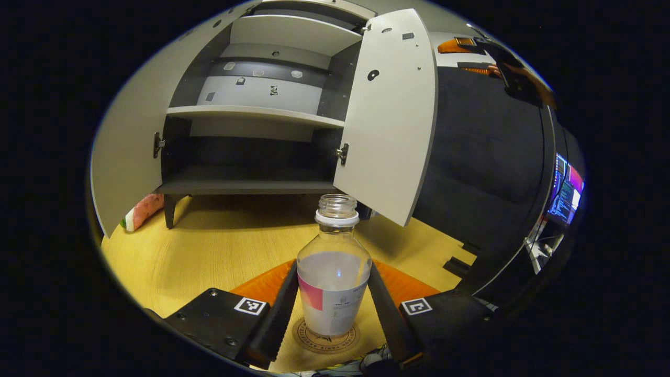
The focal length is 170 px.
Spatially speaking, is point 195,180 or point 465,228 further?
point 465,228

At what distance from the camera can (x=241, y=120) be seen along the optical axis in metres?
0.455

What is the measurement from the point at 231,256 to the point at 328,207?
0.310m

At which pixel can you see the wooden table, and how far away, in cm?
[219,251], 28.3 cm

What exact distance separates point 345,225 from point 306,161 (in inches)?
22.18

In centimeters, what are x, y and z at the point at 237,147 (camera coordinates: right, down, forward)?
(-34.2, -17.3, 49.8)

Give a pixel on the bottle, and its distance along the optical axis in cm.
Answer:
(334, 277), 10.0 cm

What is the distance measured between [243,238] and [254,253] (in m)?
0.068

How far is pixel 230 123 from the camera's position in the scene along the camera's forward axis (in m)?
0.448

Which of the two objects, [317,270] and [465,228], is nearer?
[317,270]

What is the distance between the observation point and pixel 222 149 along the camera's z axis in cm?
47.5

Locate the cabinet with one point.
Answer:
(251, 118)

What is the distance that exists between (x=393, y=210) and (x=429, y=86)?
25.5 cm

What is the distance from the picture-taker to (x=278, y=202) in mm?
590

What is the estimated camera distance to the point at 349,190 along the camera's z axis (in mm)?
391

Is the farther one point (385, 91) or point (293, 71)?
point (293, 71)

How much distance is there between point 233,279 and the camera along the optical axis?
0.731ft

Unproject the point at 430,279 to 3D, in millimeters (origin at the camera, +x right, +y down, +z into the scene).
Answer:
(222, 234, 292)

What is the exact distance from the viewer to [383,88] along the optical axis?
0.905 ft

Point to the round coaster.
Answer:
(325, 342)

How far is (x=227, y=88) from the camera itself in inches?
15.70
